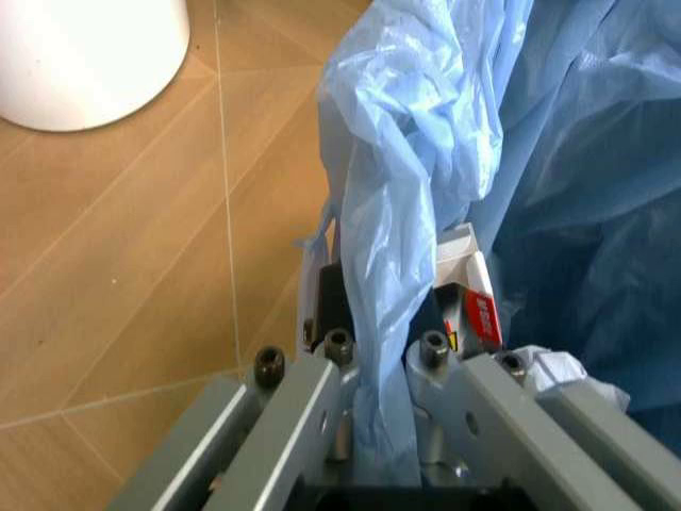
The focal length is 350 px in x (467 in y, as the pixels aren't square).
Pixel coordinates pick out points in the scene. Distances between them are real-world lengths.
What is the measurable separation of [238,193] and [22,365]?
306mm

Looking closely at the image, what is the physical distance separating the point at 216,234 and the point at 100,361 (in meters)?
0.185

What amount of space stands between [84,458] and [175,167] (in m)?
0.312

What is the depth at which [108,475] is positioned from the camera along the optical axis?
38.0 cm

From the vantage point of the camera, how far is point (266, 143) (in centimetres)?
56.6

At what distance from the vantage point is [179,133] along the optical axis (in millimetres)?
554

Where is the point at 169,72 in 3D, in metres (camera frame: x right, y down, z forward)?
(-0.284, -0.234, 0.574)

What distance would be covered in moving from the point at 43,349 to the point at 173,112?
12.51 inches

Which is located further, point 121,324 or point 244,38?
point 244,38

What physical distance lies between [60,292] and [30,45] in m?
0.237

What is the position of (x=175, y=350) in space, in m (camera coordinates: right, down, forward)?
(-0.208, 0.087, 0.436)

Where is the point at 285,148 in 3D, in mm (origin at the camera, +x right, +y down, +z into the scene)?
(-87, -135, 565)

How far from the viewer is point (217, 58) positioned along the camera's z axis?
624 mm

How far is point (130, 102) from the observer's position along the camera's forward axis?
1.766ft

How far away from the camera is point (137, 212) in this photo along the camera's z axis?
49.7 centimetres

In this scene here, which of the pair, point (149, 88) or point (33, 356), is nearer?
point (33, 356)

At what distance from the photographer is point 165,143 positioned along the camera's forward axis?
544mm

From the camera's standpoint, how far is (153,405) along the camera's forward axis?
411mm

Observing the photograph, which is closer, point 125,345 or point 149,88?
point 125,345

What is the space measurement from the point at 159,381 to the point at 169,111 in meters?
0.336

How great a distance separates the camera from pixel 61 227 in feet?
1.560
